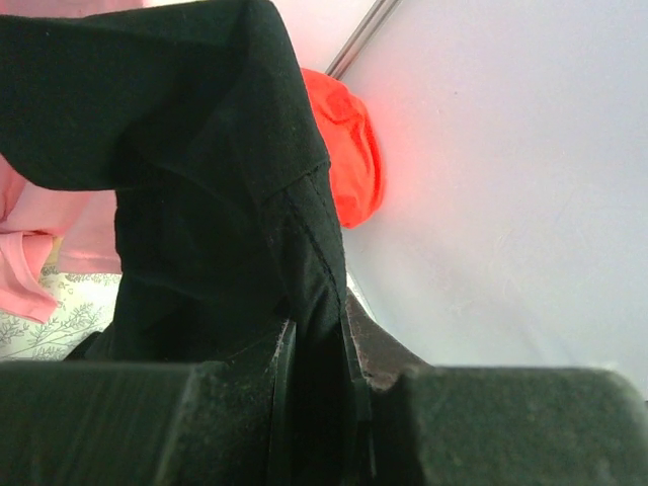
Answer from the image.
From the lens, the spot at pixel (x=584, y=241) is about 58 cm away.
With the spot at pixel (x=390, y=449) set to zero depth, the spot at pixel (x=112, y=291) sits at 52 cm.
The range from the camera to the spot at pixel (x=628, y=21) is 51 cm.
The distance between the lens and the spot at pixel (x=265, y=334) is 10 cm.
